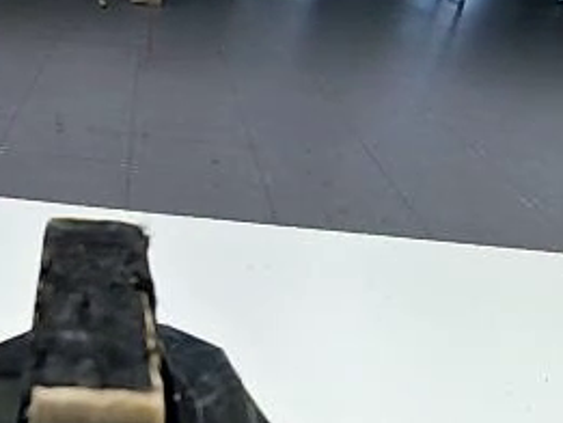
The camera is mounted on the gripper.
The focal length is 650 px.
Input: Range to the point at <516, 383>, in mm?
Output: 348 mm
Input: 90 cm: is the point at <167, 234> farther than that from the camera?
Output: No
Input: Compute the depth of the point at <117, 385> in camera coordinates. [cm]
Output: 5.9 cm
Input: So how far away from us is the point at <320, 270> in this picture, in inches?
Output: 15.9 in
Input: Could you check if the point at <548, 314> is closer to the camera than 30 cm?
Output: No
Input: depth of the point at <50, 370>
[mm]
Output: 59 mm
